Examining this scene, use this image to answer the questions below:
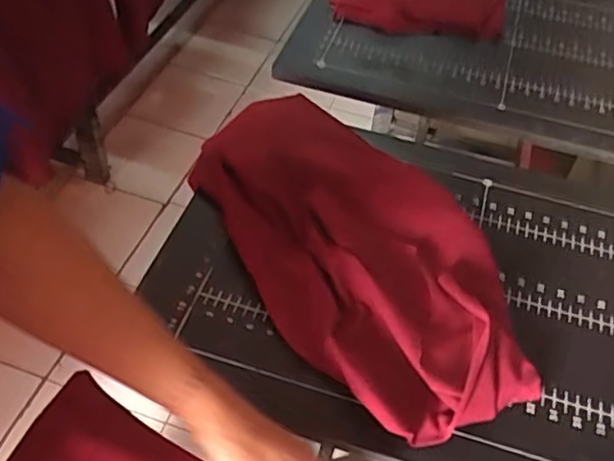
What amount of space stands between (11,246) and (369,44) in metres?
0.657

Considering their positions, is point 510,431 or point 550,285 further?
point 550,285

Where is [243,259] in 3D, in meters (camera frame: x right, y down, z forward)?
(-0.064, 0.029, 0.649)

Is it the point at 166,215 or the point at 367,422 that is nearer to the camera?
the point at 367,422

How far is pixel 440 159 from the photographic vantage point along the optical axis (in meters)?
0.774

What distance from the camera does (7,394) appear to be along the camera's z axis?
1.601 m

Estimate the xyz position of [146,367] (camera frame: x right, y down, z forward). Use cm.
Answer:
(-11.6, 9.9, 46.7)

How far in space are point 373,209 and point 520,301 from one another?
0.175 metres

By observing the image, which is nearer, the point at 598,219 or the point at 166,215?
the point at 598,219

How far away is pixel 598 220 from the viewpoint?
2.381 feet

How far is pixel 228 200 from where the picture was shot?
70.4cm

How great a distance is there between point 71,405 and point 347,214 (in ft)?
1.052

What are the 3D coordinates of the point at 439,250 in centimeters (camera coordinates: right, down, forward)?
(13.7, 2.0, 66.3)

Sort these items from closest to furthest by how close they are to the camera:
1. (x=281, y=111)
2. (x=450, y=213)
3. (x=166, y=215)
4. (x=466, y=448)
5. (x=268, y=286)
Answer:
1. (x=466, y=448)
2. (x=268, y=286)
3. (x=450, y=213)
4. (x=281, y=111)
5. (x=166, y=215)

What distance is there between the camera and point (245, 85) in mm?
2500

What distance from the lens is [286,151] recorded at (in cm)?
75.5

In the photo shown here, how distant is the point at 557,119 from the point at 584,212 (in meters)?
0.212

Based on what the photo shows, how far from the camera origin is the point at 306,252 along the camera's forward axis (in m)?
0.644

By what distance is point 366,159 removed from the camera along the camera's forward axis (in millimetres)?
764

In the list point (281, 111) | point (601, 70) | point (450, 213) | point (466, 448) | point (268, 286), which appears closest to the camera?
point (466, 448)

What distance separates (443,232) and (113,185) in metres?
1.663

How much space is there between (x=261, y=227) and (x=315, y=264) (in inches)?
3.02

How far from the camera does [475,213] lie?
0.733m
